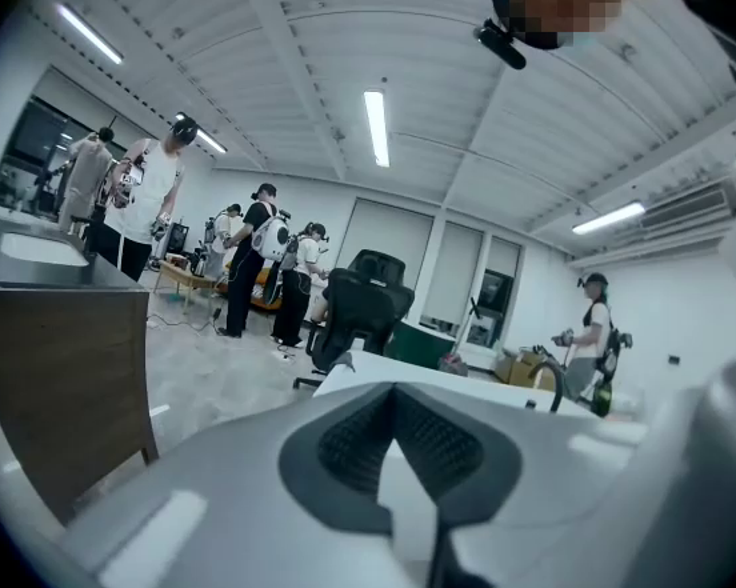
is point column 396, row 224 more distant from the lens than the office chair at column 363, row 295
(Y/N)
Y

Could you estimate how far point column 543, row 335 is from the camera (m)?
3.003 m

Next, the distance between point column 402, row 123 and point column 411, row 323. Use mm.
2718 mm

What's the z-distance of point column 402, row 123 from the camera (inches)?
73.8 in

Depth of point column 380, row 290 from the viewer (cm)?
112.1 cm

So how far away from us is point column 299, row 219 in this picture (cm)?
372.3 cm

